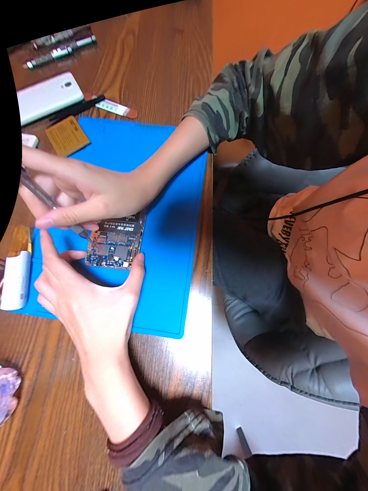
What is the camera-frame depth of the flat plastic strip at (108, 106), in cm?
30.3
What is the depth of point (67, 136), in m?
0.276
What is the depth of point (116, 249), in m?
0.221
